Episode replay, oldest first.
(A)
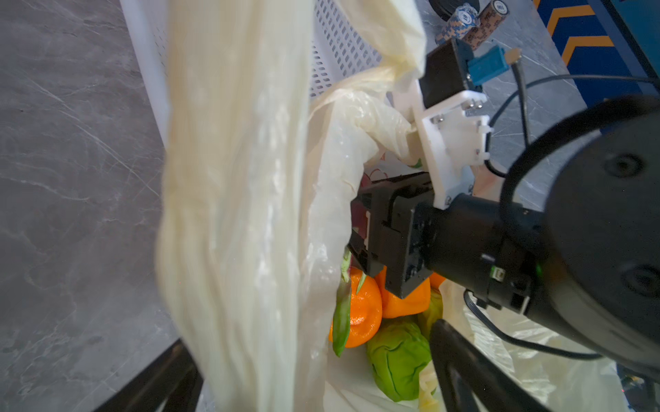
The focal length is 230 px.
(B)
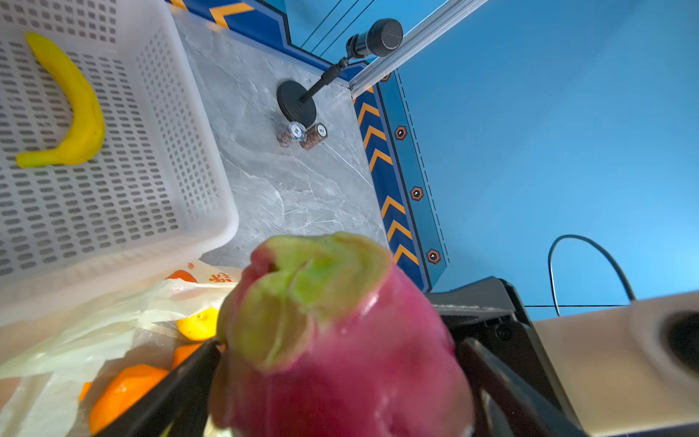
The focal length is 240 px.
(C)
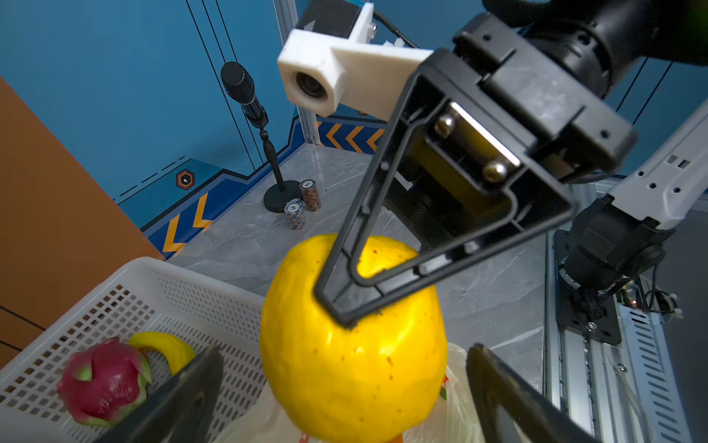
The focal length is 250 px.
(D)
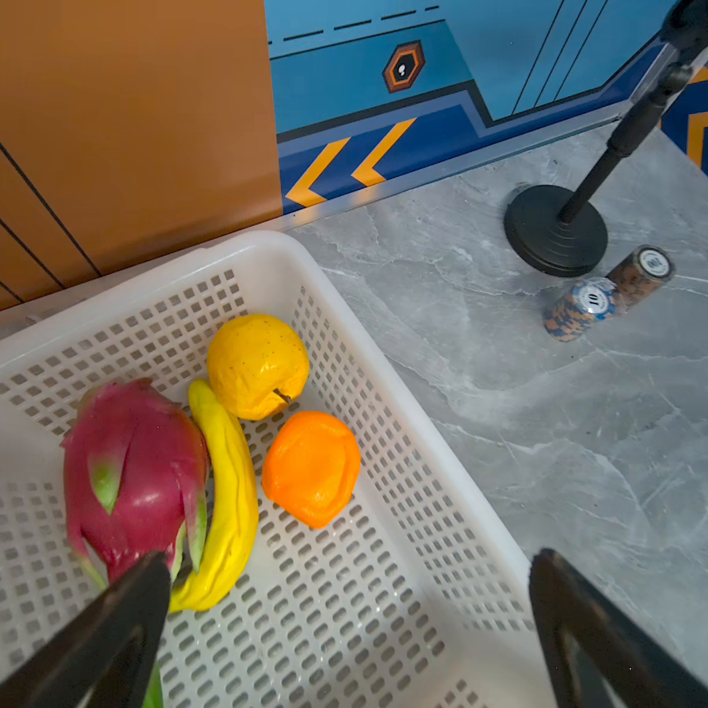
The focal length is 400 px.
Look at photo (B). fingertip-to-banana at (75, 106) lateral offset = 32.2 cm left
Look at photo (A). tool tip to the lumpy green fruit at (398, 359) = 17.9 cm
